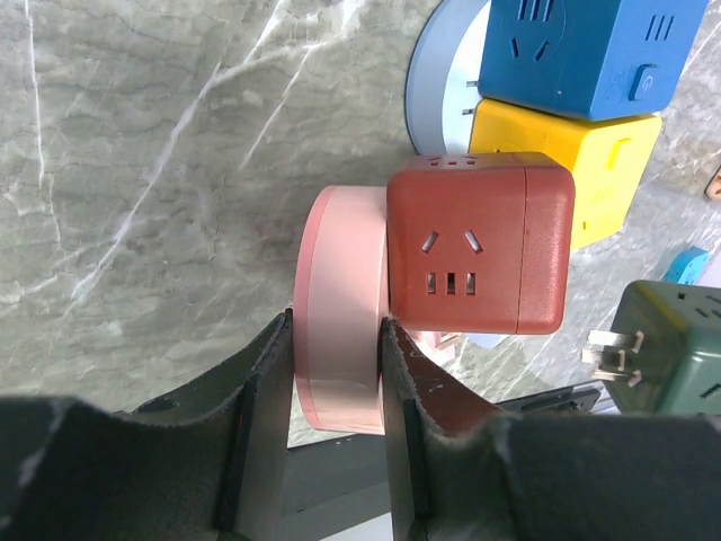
| closer to viewer point (230, 362) vs point (527, 280) | Point (230, 362) |
| closer to viewer point (357, 99) vs point (358, 493) | Point (357, 99) |
| closer to viewer point (91, 136) vs point (104, 321) | Point (91, 136) |
| depth at point (242, 89) | 178 millimetres |
| Euclidean distance point (104, 321) to point (91, 136) | 81 millimetres |
